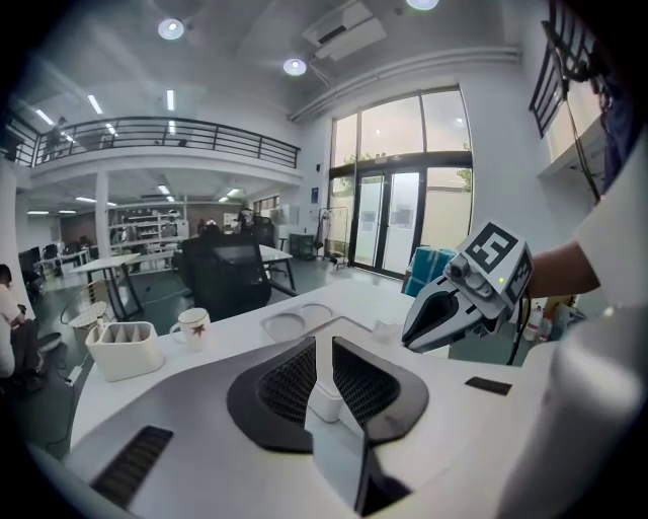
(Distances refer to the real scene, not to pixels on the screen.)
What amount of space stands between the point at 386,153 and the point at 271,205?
499.7 centimetres

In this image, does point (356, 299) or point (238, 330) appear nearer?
point (238, 330)

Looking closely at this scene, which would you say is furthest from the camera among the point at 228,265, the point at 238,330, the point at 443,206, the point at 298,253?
the point at 298,253

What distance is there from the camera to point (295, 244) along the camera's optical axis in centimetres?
487.6

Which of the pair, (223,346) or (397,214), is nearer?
(223,346)

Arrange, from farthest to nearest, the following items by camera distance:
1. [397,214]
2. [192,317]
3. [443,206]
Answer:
[397,214] → [443,206] → [192,317]

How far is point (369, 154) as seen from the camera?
126.14 inches

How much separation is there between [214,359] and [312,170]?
4.918 meters

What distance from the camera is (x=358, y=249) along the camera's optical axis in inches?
152.26

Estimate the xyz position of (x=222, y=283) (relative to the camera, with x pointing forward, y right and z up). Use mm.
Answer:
(776, -571, -127)

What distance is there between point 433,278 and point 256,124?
220.17 inches

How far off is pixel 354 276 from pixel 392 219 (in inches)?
59.97

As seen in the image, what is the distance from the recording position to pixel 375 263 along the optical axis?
357.1 centimetres

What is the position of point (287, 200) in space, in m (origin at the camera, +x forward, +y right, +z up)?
(5.286, -1.296, 2.220)

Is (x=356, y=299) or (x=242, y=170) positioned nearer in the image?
(x=356, y=299)

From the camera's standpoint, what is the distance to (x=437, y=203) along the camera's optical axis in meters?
2.475

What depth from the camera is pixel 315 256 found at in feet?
15.284

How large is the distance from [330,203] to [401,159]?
7.196ft

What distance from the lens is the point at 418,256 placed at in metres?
1.842

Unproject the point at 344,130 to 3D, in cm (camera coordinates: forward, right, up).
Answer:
(352.6, 62.6, 369.7)

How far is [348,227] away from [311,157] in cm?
251.4

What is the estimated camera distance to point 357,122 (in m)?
3.166

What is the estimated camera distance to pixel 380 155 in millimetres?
3020
